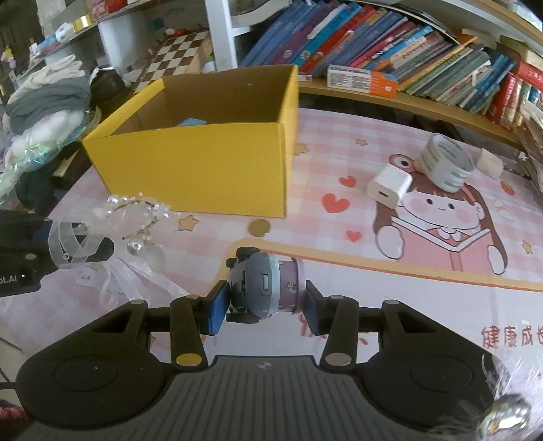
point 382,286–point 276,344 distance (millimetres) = 115
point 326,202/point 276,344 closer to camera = point 276,344
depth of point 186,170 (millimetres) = 252
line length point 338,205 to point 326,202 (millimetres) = 15
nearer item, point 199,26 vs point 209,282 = point 209,282
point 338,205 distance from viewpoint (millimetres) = 294
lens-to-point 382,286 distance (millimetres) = 222
